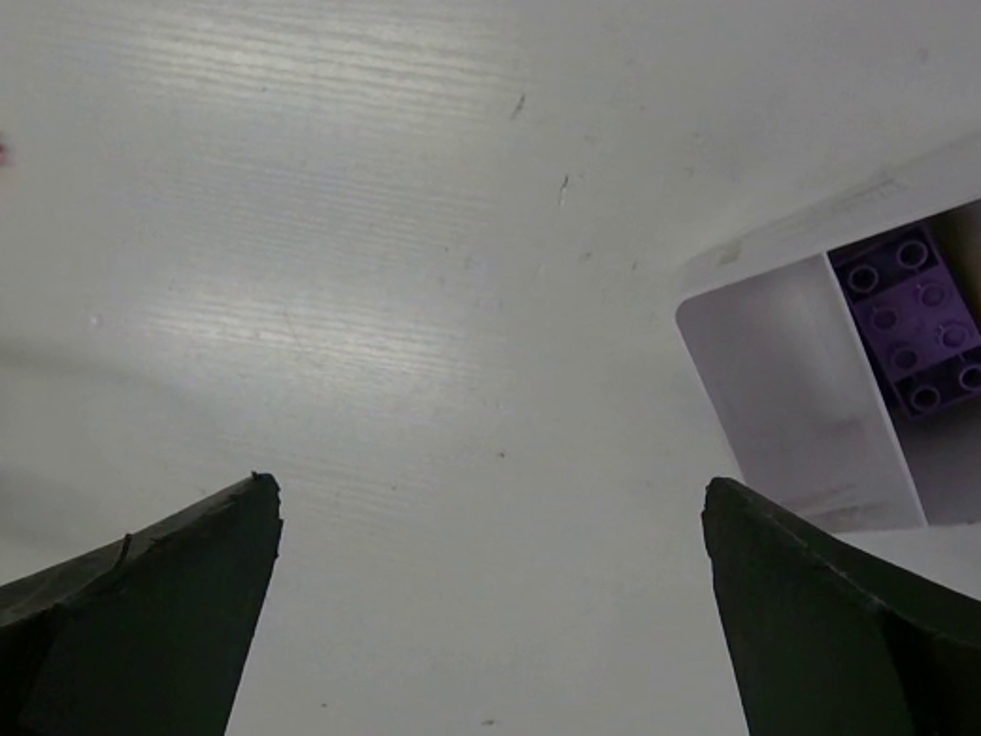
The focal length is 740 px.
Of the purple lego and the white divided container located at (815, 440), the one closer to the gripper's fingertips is the white divided container.
